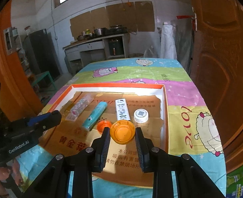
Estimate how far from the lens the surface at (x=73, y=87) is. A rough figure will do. about 0.33 m
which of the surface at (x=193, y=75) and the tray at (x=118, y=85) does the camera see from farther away the surface at (x=193, y=75)
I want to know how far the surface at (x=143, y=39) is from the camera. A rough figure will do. about 1.70 m
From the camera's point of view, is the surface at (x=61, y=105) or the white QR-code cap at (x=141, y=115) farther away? the surface at (x=61, y=105)
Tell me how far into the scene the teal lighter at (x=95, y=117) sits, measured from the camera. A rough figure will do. about 0.22 m
